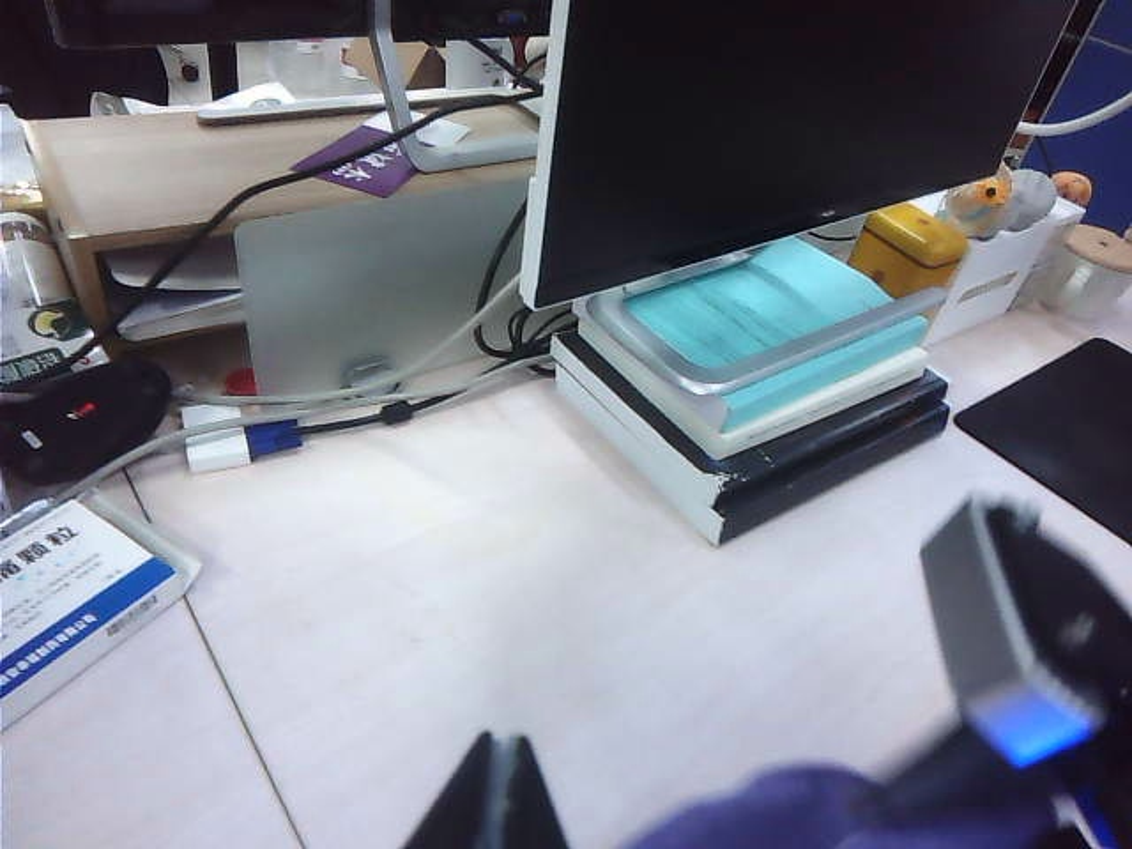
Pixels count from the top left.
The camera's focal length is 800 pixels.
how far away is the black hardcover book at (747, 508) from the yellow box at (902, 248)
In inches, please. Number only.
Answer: 12.8
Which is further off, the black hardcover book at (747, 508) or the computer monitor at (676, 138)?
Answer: black hardcover book
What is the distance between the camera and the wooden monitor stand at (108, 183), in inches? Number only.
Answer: 23.4
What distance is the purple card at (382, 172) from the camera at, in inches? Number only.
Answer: 26.2
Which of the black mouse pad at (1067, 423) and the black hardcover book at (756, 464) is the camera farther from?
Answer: black mouse pad
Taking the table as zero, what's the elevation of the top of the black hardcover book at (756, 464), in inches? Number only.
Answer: 2.0
